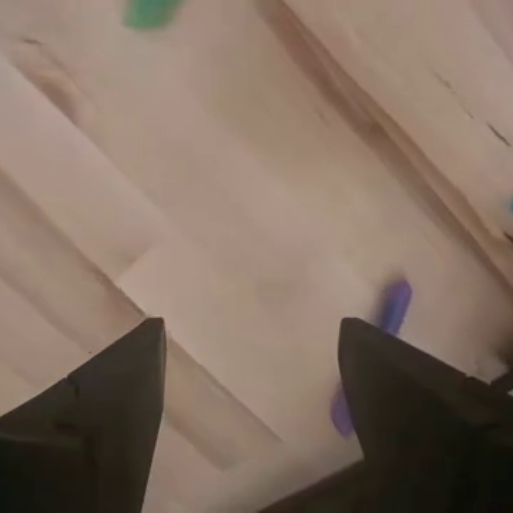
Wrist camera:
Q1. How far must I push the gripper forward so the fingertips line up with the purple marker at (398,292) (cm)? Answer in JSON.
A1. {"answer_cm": 9.3}

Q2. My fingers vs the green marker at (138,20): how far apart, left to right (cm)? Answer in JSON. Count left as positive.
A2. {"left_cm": 4.0}

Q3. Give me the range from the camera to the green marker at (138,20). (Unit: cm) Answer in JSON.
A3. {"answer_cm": 17.7}

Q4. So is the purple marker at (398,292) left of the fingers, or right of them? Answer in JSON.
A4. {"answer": "right"}

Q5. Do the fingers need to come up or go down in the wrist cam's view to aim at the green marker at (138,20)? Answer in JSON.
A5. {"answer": "up"}

